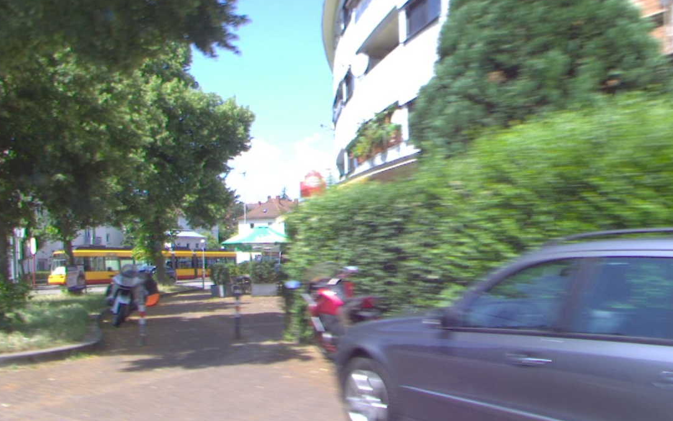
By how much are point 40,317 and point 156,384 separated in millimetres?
5858

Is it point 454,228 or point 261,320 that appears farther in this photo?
point 261,320

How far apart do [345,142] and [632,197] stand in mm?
20115

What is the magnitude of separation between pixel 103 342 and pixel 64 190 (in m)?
7.65

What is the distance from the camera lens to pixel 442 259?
6.25 metres

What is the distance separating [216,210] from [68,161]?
50.1ft

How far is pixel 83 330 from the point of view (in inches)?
414

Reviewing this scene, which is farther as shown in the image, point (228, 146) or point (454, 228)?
point (228, 146)

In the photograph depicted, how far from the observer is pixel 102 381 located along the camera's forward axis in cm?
719

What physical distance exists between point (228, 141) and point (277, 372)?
27559 mm

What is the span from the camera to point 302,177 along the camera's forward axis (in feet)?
66.6

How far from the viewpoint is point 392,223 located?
7.34m

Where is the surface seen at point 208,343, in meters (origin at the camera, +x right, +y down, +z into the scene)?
(-2.05, 2.10, 10.19)

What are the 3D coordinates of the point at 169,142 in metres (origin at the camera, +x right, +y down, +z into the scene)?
(-7.79, -3.01, 30.75)

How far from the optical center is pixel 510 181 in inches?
223

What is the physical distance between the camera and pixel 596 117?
5.13 metres

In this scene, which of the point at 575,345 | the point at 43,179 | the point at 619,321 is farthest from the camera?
the point at 43,179

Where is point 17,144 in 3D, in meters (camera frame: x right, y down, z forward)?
(-8.55, -1.65, 18.16)

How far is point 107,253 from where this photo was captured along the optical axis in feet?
187

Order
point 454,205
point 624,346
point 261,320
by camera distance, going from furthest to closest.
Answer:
point 261,320 → point 454,205 → point 624,346

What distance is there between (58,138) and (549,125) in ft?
46.9

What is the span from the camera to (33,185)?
16.6 m

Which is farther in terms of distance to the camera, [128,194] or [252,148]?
[252,148]
